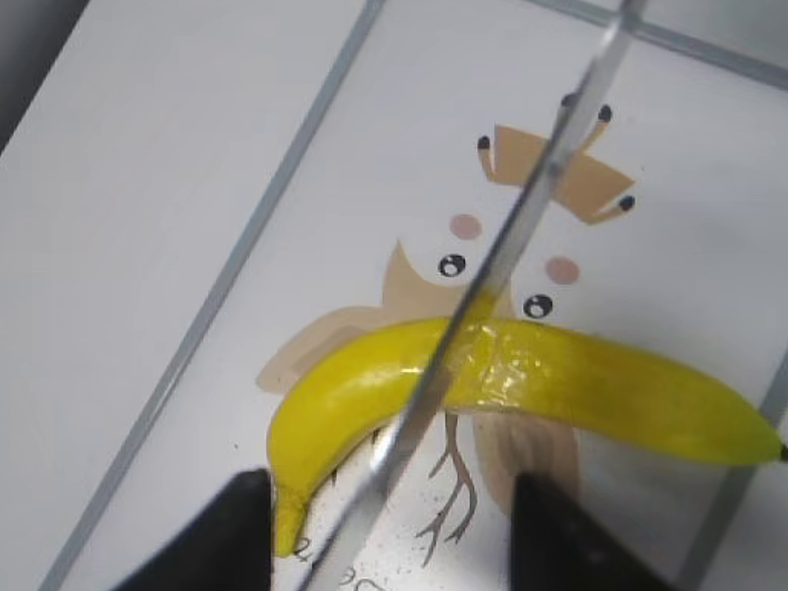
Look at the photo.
So is the banana left of the fingers, or right of them? right
